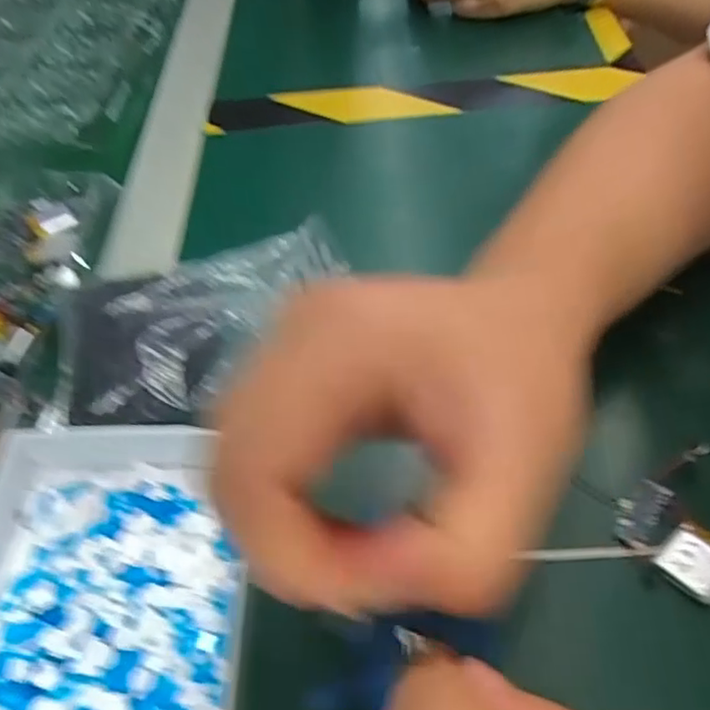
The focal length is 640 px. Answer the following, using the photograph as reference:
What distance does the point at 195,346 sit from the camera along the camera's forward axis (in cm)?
29.2

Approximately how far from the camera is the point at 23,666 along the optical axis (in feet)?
0.713

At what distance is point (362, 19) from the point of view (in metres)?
0.591

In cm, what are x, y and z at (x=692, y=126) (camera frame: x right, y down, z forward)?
(13.2, -9.0, 25.1)

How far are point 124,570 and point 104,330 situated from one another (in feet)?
0.352

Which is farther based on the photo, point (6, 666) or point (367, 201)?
point (367, 201)

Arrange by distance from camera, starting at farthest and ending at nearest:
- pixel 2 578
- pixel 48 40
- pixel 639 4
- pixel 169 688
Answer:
pixel 48 40 > pixel 639 4 > pixel 2 578 > pixel 169 688

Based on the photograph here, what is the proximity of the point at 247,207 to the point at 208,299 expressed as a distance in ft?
0.689

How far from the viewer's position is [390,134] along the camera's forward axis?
0.429 metres

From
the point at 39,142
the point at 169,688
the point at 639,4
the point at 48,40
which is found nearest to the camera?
the point at 169,688

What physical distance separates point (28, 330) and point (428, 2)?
0.391m

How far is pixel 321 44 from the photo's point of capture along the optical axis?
2.048 feet

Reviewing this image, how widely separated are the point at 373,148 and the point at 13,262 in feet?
0.782

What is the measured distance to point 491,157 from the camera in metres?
0.457

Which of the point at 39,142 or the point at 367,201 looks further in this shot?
the point at 367,201

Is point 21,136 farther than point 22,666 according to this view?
Yes

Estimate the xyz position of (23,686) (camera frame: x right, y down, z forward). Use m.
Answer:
(-0.111, 0.111, 0.213)

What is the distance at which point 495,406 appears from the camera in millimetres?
141

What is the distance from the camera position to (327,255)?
33.3 centimetres

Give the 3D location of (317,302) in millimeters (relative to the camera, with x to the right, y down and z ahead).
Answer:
(-8, -11, 139)

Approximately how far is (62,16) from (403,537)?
58.1 cm

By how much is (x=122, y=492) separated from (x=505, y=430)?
0.177m

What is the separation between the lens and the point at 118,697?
0.210m
